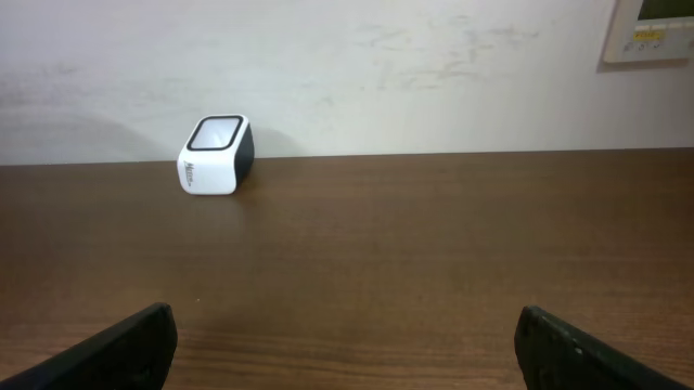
Is pixel [394, 325] more in the foreground than pixel [209, 129]? (Y/N)

Y

I need to know which of pixel [266, 366] and pixel [567, 229] is farther from the camera.

Pixel [567, 229]

What depth would a depth sensor at the camera report for pixel [485, 34]?

52.5 centimetres

Distance between pixel [266, 366] and pixel [567, 229] please

36.2 centimetres

